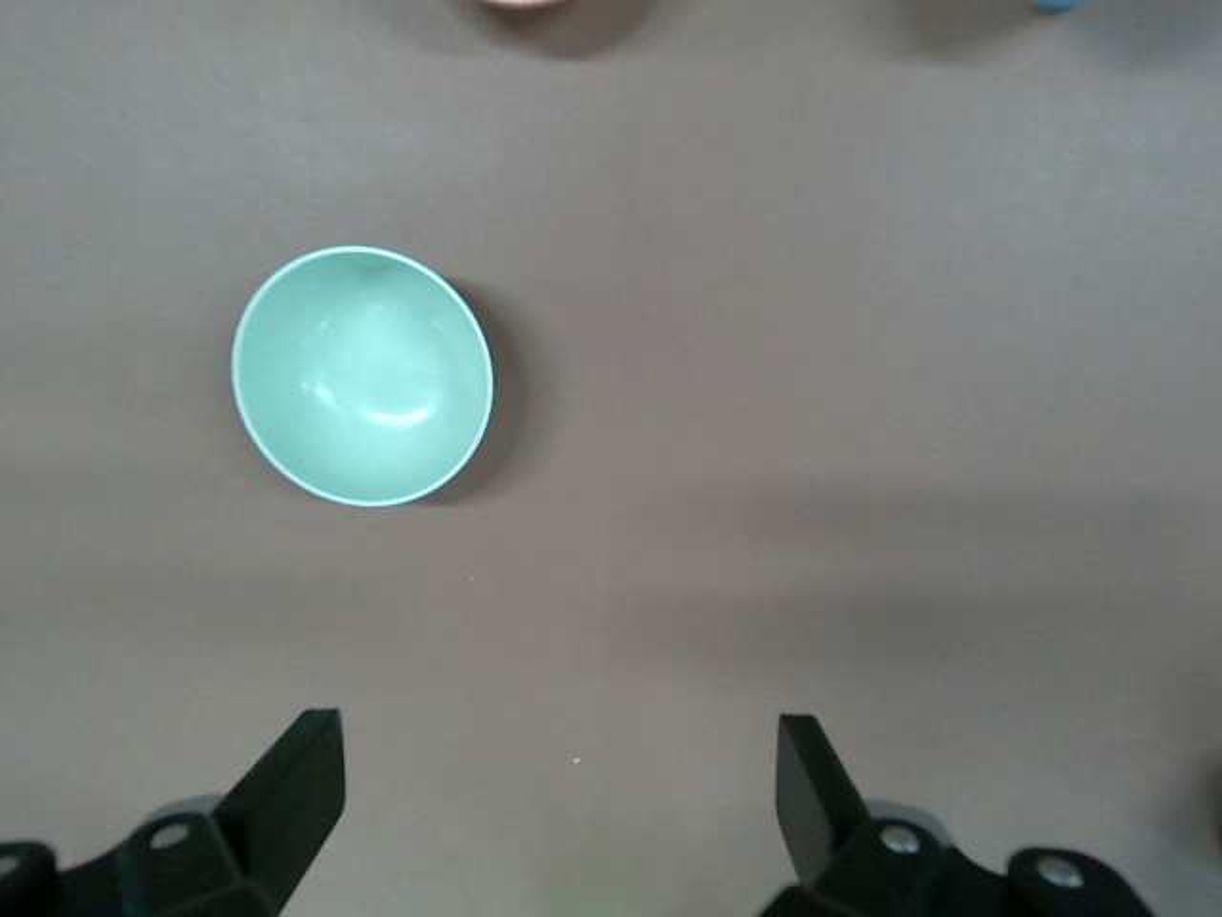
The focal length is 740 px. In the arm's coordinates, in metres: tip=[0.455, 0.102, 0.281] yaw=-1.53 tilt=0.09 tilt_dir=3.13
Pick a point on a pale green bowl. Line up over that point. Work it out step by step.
Pale green bowl: at (363, 377)
Going straight down, the gripper lands at: (594, 463)
Offset right in the image: about -0.134 m
Offset up in the image: about 0.055 m
Image right, in the arm's axes = (cos(yaw), sin(yaw)) = (cos(-1.53), sin(-1.53)) = (0.041, -0.999)
Image up, in the arm's axes = (-sin(yaw), cos(yaw)) = (0.999, 0.041)
Move = offset right * image right + offset up * image up = -0.134 * (0.041, -0.999) + 0.055 * (0.999, 0.041) = (0.049, 0.136) m
Target = tip + move = (0.455, 0.102) + (0.049, 0.136) = (0.504, 0.238) m
Length of the move = sqrt(0.049^2 + 0.136^2) = 0.145 m
Lined up already (within 0.02 m)? 0.145 >= 0.02, so no
